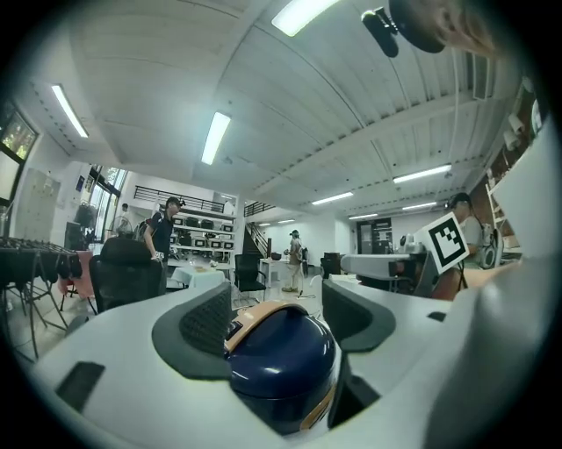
I want to know how far point (356, 211) is from point (329, 224). In feet, please. Format: JSON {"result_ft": 4.4}
Estimate the distance from the camera to point (329, 224). In feet, please. Format: JSON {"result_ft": 15.8}
What distance is there between point (274, 294) and point (162, 239)? In feet, please. Format: JSON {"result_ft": 8.3}
Estimate the camera's range to point (238, 293). In feet, please. Format: JSON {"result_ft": 8.6}
depth of point (237, 248)
In feet, please. Format: JSON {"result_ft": 10.7}
